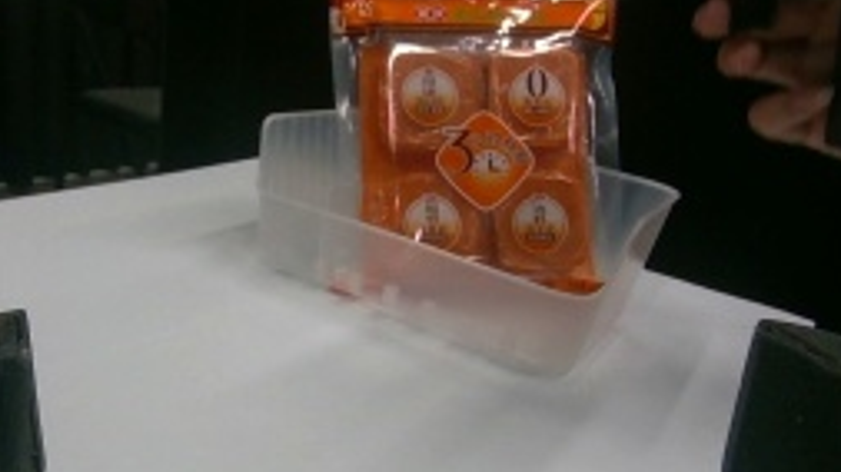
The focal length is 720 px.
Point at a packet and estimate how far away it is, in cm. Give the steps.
Position in the image: (473, 1)
Opposite edges: (340, 106), (613, 106)
Size in pixels = 613 - 340 = 273 px
True size ≈ 15.8 cm
Depth = focal length × true size / size in pixels = 720 × 15.8 / 273 = 41.7 cm
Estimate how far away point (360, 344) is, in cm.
39.3
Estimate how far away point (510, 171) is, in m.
0.412
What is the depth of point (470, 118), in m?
0.415
